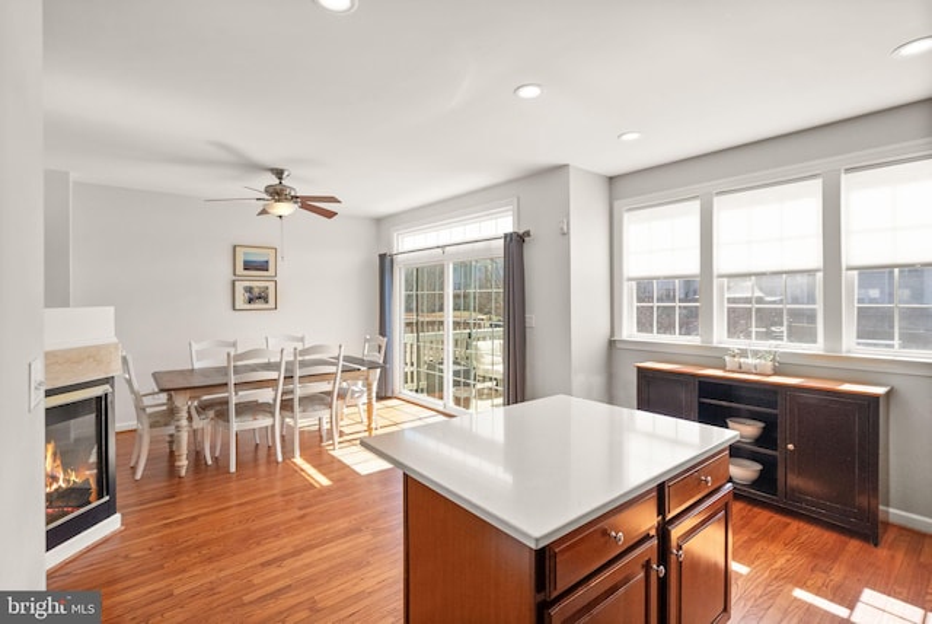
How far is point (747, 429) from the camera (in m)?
3.256
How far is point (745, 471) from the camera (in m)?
3.221
